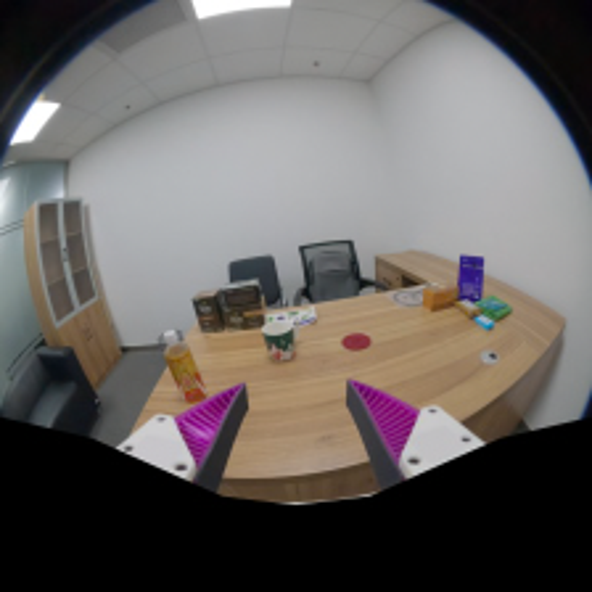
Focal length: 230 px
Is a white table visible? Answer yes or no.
no
Locate a long wooden table and estimate the distance from the camera (feet).
(389,366), 1.8 feet
